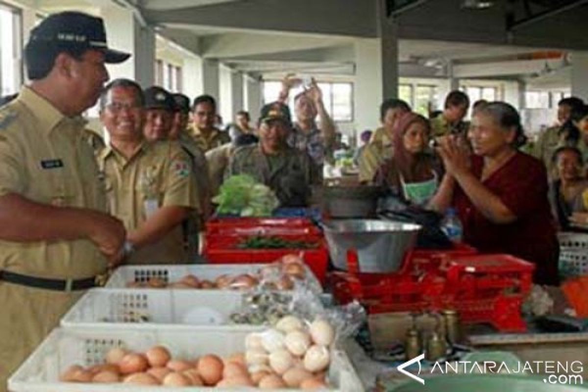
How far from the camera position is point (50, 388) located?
1305 mm

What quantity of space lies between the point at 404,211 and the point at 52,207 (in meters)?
1.25

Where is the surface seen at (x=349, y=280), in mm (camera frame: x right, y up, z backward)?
(148, -226, -2229)

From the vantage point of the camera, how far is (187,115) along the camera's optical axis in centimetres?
483

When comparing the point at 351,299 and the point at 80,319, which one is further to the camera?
the point at 351,299

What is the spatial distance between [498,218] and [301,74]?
1518 centimetres

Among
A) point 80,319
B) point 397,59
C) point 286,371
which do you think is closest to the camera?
point 286,371

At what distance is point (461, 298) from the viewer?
2.23 metres

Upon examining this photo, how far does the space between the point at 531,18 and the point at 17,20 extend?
6.34 m

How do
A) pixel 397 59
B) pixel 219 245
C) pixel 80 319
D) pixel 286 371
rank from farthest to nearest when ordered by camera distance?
1. pixel 397 59
2. pixel 219 245
3. pixel 80 319
4. pixel 286 371

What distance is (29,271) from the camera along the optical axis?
7.01 feet

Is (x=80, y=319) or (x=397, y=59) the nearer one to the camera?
(x=80, y=319)

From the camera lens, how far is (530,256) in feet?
9.23

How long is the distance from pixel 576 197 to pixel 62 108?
11.3 ft

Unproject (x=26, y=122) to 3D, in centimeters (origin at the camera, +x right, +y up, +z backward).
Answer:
(-69, 19, -215)

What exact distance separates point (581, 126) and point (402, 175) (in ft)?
9.48

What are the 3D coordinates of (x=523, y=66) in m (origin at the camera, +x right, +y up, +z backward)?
(4.89, 2.76, -17.80)

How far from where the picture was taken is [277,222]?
10.2ft

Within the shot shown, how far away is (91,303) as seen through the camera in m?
1.82

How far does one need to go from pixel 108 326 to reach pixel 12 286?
646 millimetres

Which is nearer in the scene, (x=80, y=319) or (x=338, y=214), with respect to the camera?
(x=80, y=319)

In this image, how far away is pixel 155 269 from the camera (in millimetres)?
2268

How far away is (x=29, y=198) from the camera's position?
2.09m
